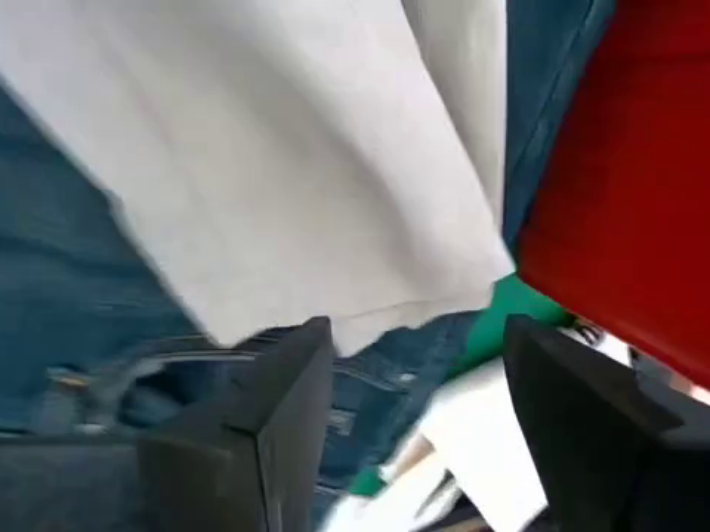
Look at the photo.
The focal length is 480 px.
If I'm looking through this camera, how far away is the spot at column 74, row 141 (cm)? Number only.

15.5

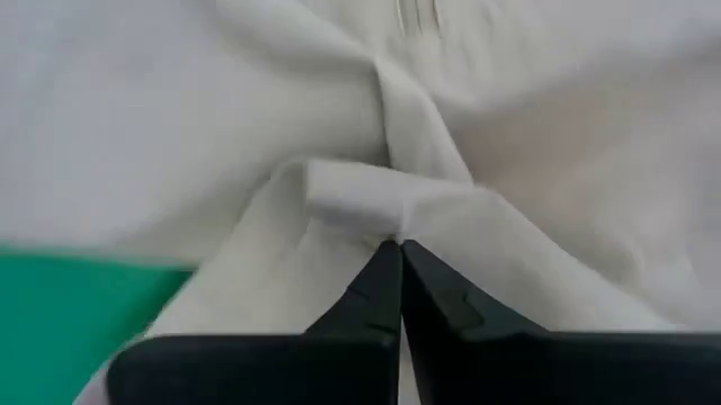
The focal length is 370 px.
If I'm looking through this camera, how far away is the spot at column 178, row 136 (cm)? Number only.

15.9

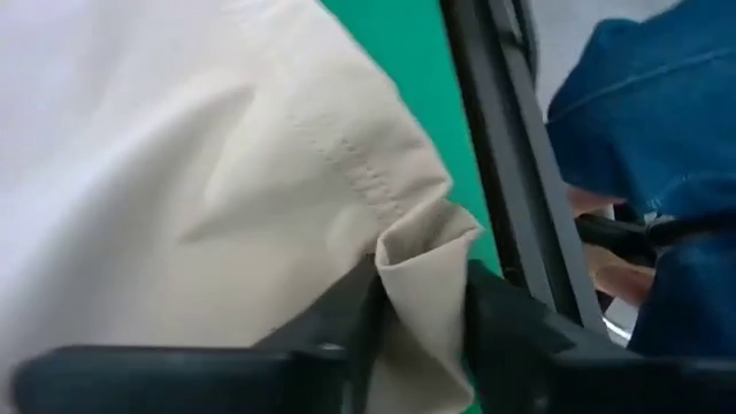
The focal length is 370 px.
If I'm looking through this camera, how far away is the spot at column 288, row 18 (cm)? Number only.

12.3

